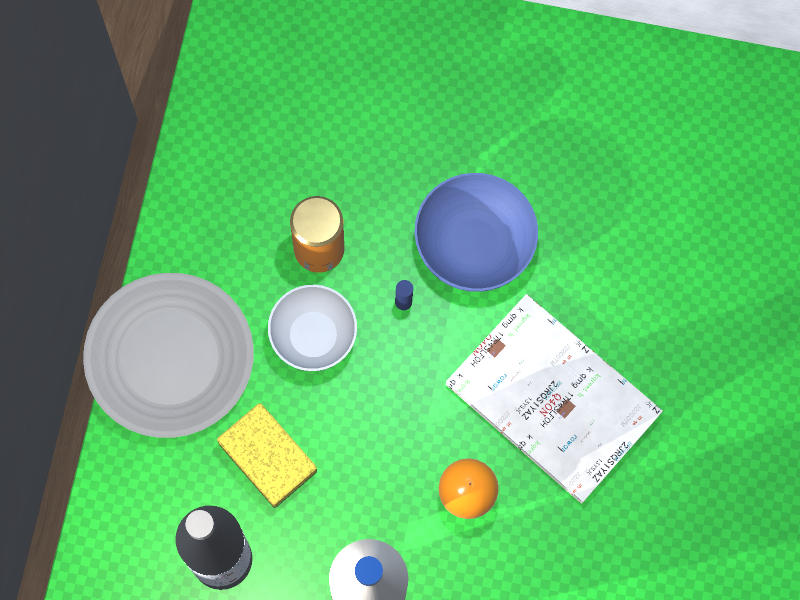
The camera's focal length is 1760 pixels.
Looking at this photo, what's the depth of the plate at (168, 355)? No need to be exact. Don't use digits. two hundred twenty-five centimetres
Find the real distance, not the image one, between the cylinder at (404, 295) and the spot at pixel (164, 375). No need to be exact. Don't use digits. thirty-two centimetres
Can you tell if the bottle at (368, 572) is closer to the camera than the bowl at (476, 232)? yes
Along the viewing direction, how far away is the spot at pixel (49, 91)? No need to be exact. Don't use digits. two hundred fifty-five centimetres
How far is it from the plate at (168, 355) over to the bowl at (476, 232)? No need to be exact. Don't use digits. forty-three centimetres
Report the depth value at the cylinder at (404, 295). No need to be exact. Don't use digits. two hundred twenty-one centimetres
